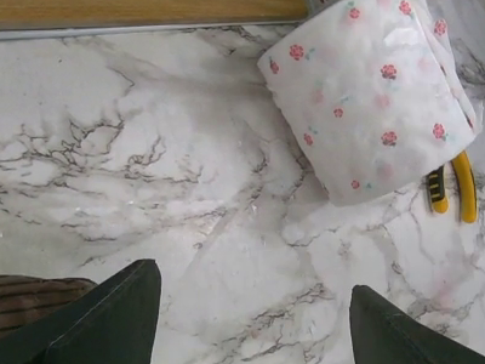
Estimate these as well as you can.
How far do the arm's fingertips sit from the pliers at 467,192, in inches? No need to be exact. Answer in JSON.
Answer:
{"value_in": 15}
